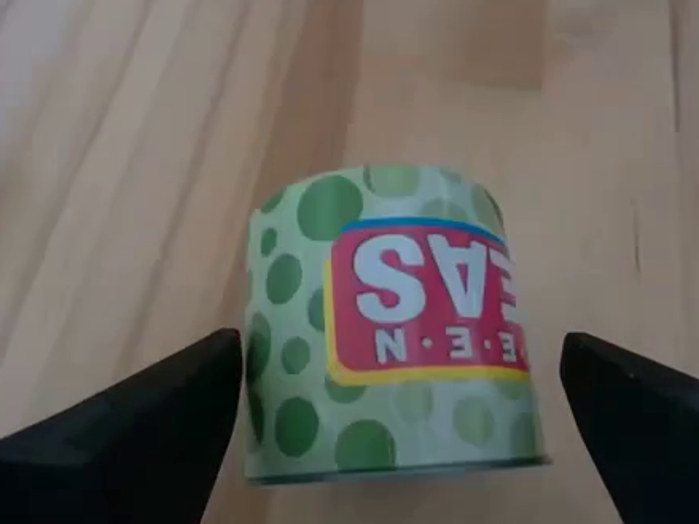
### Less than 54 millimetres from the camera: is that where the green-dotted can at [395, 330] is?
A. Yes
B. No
B

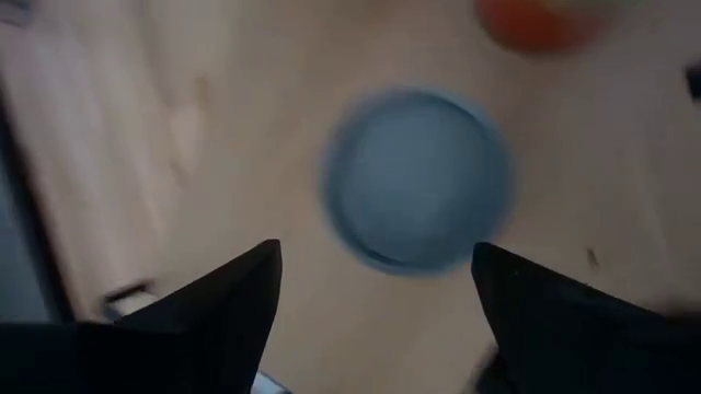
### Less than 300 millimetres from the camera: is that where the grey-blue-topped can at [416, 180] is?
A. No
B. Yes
B

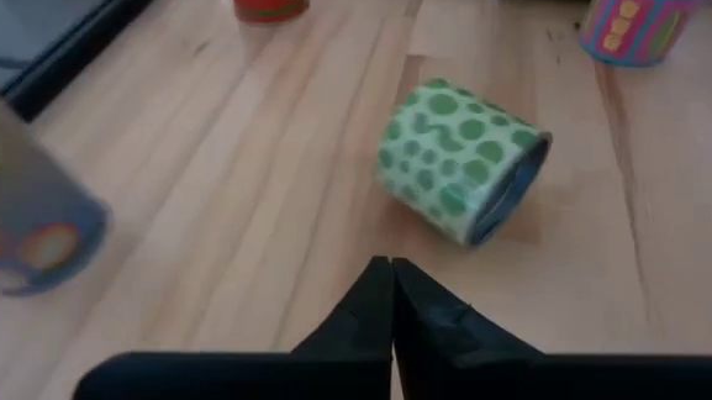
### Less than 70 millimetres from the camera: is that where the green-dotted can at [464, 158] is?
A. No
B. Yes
A

